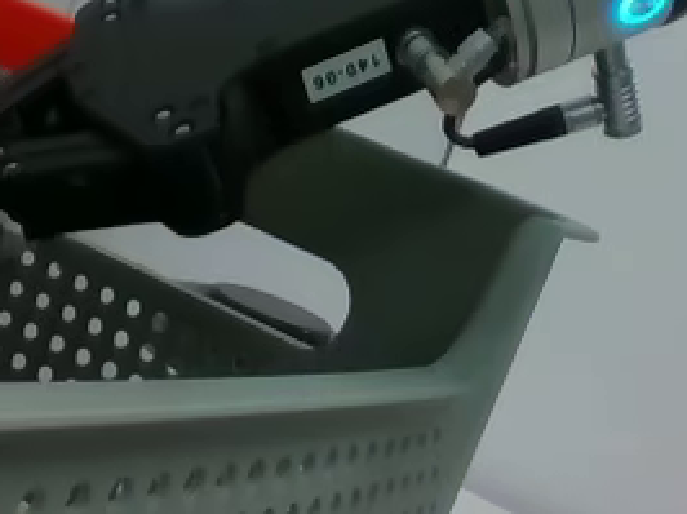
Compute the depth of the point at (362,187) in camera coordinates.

Looks like 43.8 cm.

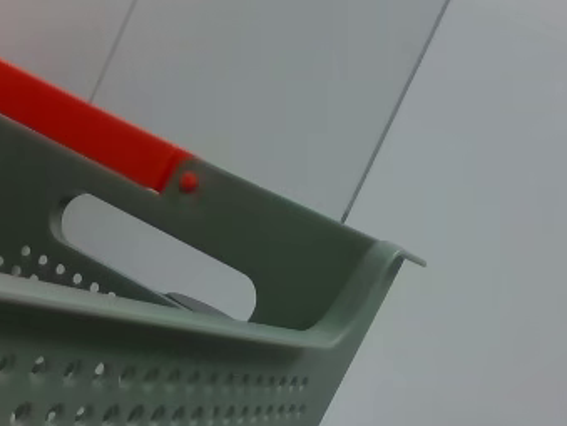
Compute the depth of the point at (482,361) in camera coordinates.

Looks like 84.3 cm.

